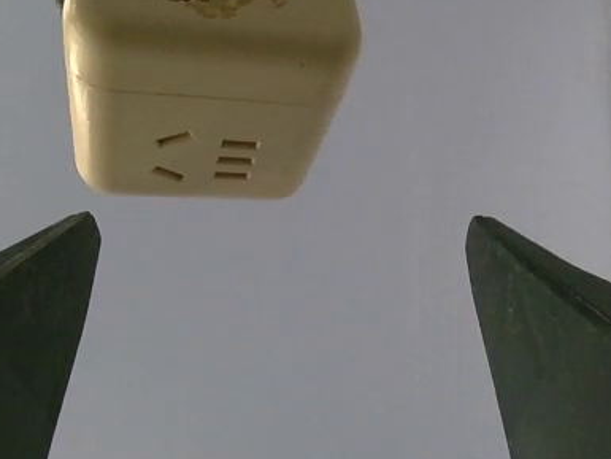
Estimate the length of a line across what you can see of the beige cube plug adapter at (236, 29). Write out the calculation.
Actual size ≈ 5.5 cm
Edges: (63, 23), (360, 34)
Size in pixels = √((360 - 63)² + (34 - 23)²) = 297 px
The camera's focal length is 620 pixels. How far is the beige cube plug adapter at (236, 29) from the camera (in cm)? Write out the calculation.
Depth = focal length · actual size / size in pixels = 620 · 5.5 / 297 = 11.5 cm
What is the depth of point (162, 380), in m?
0.65
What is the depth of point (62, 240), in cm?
12.8
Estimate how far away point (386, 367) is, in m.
0.66
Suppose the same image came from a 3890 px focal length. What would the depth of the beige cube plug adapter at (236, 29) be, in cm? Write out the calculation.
Depth = focal length · actual size / size in pixels = 3890 · 5.5 / 297 = 72.0 cm
